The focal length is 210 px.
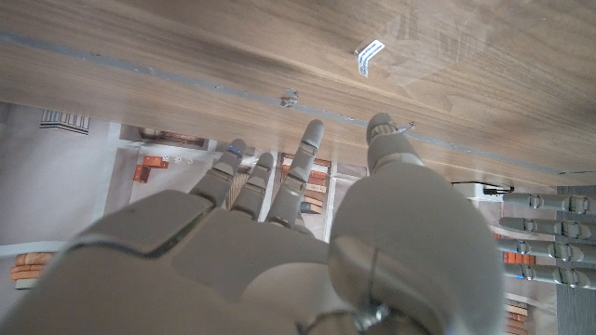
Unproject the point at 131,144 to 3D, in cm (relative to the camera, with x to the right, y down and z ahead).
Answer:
(-36.8, -6.0, 44.8)

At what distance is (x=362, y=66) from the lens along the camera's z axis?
0.534 feet

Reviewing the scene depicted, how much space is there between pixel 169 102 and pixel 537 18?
0.367m

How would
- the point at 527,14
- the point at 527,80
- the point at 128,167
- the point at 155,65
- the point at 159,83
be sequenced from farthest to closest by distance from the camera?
1. the point at 128,167
2. the point at 159,83
3. the point at 155,65
4. the point at 527,80
5. the point at 527,14

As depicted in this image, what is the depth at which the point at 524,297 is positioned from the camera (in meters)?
0.730

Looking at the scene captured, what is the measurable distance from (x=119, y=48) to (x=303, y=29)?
169mm

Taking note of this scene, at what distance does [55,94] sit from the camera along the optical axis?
305mm

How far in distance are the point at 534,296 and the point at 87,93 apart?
1282 mm

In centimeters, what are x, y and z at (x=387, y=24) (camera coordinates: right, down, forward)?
(5.6, -9.0, 13.4)

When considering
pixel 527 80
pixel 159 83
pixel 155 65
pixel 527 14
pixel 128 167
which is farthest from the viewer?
pixel 128 167

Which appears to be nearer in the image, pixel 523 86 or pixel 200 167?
pixel 523 86

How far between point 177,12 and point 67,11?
0.086m

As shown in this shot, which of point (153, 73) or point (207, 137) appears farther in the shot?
point (207, 137)

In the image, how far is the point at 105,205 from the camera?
432 millimetres

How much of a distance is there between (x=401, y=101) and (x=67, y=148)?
1.972 feet

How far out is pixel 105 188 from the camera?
17.03 inches

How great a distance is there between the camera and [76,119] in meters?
0.404

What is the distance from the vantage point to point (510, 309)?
0.727 metres

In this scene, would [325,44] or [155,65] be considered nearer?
[325,44]

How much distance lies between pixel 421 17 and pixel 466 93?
0.370 ft

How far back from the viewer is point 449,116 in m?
0.249

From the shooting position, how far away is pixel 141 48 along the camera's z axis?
0.182m

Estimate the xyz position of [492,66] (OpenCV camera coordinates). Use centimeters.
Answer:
(14.8, -7.8, 16.1)
